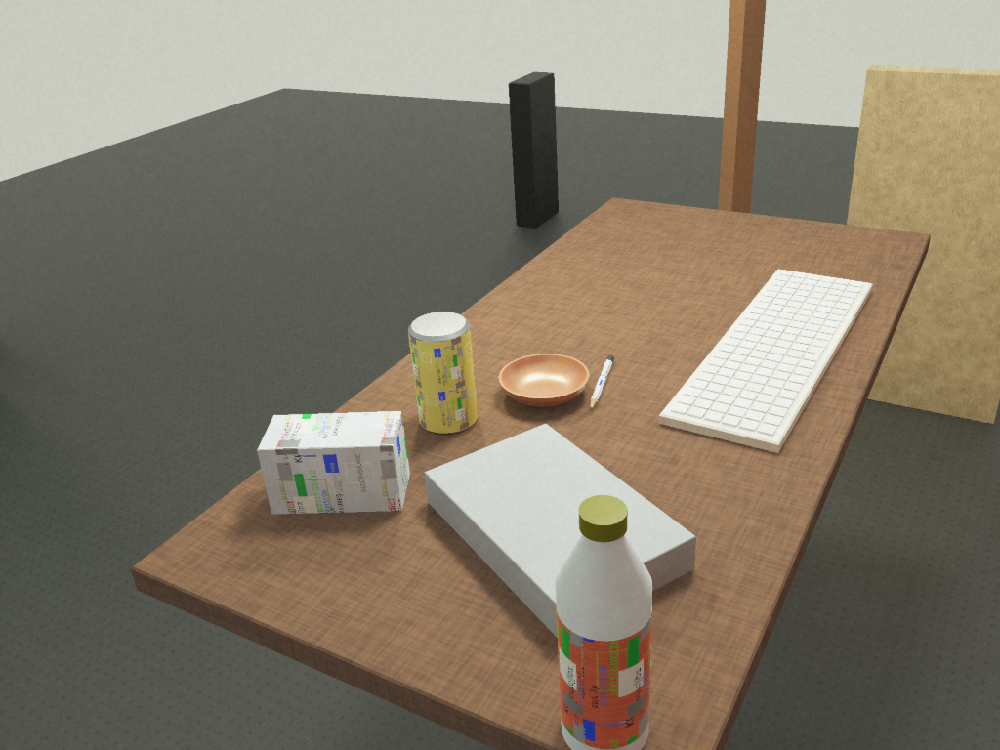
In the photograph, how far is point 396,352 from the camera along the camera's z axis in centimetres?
287.9

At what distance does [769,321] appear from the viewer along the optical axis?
3.775 feet

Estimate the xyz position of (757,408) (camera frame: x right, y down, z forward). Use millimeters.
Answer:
(276, 36, 975)

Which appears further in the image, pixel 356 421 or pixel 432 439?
pixel 432 439

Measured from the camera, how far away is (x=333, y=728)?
1.627 m

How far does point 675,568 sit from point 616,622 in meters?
0.225

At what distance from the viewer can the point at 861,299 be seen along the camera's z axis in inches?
47.11

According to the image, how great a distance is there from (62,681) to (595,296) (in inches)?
51.23

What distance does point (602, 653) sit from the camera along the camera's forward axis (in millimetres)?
574

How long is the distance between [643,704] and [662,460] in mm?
354

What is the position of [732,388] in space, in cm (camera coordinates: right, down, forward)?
(26.0, 1.5, 101.5)

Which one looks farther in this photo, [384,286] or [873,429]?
[384,286]

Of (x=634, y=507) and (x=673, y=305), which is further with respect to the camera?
(x=673, y=305)

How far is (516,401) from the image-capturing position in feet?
3.450

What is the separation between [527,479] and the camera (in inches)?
33.64

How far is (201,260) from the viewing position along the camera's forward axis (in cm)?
368.8

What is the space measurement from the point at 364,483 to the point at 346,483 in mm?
18
